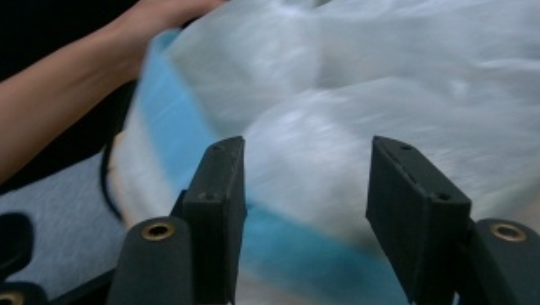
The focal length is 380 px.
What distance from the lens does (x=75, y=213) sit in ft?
4.671

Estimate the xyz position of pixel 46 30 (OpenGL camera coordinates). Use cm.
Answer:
(-61.1, 33.4, -102.9)

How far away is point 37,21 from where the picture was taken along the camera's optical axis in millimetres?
1006

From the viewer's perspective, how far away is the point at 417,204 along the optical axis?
0.252ft

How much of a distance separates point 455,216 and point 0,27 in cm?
120.6

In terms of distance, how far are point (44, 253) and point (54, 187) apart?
1.148ft

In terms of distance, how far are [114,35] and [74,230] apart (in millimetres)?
1241

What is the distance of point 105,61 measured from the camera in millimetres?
328

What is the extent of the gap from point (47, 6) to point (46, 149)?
1.541 feet

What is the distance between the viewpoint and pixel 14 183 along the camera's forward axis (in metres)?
1.270

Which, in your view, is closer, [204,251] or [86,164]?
[204,251]

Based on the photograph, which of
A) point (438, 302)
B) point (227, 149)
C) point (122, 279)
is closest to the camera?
point (122, 279)

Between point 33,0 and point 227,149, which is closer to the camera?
point 227,149

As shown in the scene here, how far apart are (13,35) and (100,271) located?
28.58 inches

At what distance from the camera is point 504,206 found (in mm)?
157

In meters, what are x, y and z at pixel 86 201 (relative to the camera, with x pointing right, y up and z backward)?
(-0.704, -0.187, -1.459)

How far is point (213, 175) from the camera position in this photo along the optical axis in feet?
0.277

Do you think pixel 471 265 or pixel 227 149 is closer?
pixel 471 265

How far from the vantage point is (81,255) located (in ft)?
4.139

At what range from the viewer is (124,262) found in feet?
0.200

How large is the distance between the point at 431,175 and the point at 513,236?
1.9 centimetres

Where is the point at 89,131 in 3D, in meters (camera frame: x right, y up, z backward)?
(-0.607, 0.071, -1.279)

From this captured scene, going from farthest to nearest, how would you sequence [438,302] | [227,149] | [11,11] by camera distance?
[11,11] > [227,149] > [438,302]
